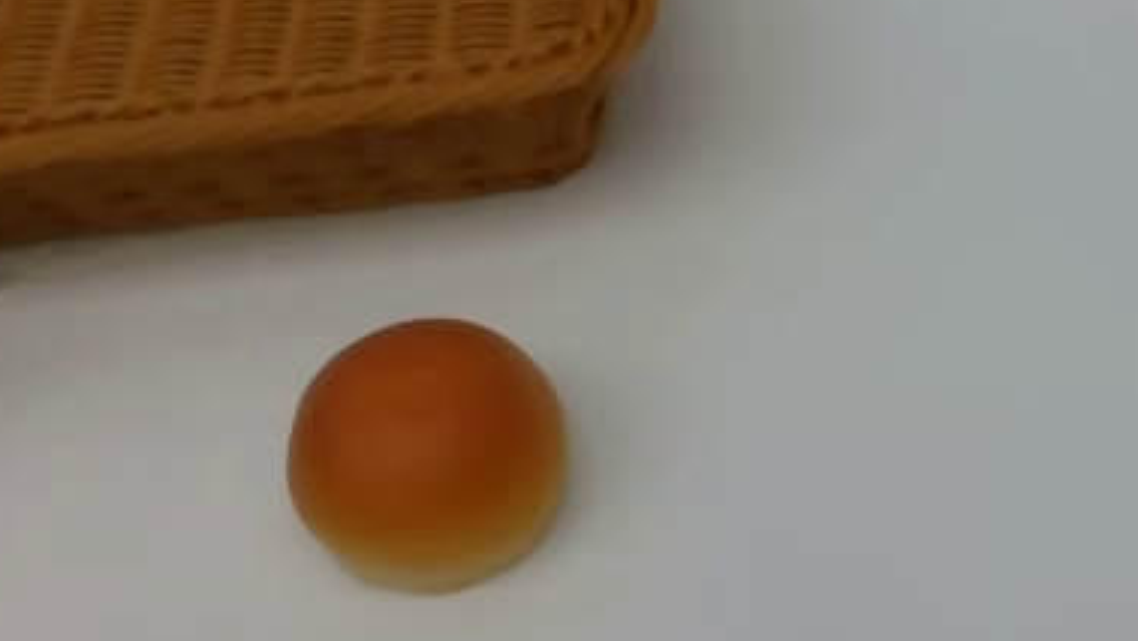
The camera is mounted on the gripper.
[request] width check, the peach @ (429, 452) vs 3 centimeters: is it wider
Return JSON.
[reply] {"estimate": true}
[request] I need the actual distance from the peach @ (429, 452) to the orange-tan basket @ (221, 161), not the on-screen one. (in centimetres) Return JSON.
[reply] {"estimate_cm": 14}
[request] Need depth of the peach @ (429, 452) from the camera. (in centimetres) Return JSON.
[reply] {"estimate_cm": 42}
